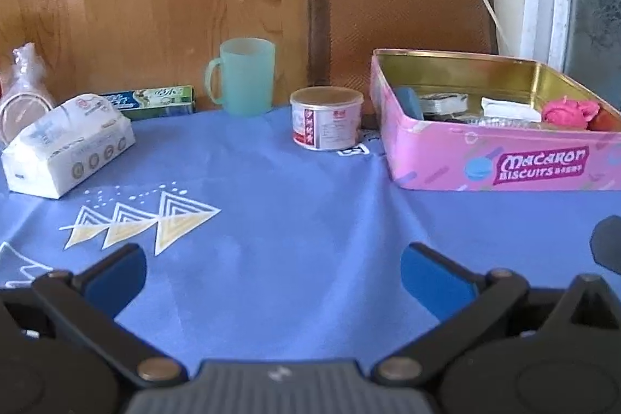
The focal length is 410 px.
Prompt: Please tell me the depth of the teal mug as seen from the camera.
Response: It's about 56.4 cm away.

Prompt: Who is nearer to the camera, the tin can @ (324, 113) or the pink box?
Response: The pink box is the nearer one.

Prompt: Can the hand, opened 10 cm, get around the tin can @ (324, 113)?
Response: Yes

